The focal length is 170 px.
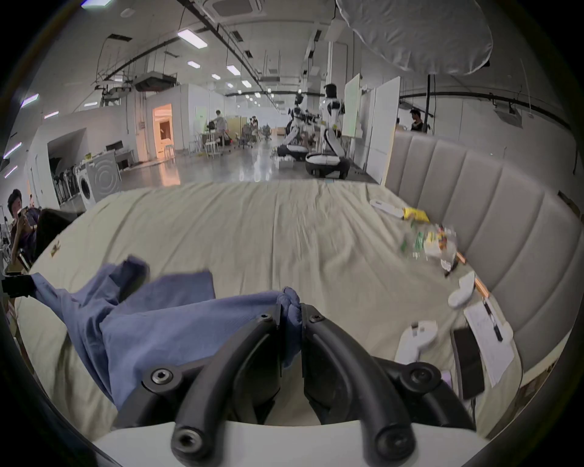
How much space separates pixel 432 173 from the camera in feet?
1.676

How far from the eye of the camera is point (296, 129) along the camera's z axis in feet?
11.039

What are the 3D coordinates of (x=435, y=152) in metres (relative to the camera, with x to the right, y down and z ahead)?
(0.562, -0.319, 0.474)

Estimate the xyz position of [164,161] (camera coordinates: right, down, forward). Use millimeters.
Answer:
(-4522, -2566, 4666)

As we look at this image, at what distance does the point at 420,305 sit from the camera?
0.274 m

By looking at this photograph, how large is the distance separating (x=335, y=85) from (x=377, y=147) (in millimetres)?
1236

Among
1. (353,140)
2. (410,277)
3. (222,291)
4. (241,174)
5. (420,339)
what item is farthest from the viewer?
(353,140)

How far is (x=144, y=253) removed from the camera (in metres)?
0.356

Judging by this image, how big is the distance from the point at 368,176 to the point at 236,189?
290.5 cm

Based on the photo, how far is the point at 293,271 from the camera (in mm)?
355

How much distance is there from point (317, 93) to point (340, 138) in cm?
488.5

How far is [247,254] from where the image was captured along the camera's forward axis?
0.391 m

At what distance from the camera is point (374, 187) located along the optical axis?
870 mm

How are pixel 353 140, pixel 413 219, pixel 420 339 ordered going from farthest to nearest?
pixel 353 140, pixel 413 219, pixel 420 339

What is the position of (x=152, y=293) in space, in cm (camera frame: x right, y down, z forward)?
(-28.2, 12.1, 25.9)

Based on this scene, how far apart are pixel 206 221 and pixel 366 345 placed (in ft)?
1.735

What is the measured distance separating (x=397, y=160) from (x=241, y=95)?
23.662ft

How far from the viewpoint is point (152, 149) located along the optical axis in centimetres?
500.1

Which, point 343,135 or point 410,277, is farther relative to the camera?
point 343,135

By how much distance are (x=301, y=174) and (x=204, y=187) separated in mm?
2256

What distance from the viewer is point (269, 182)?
847 mm

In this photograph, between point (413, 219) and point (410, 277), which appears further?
point (413, 219)
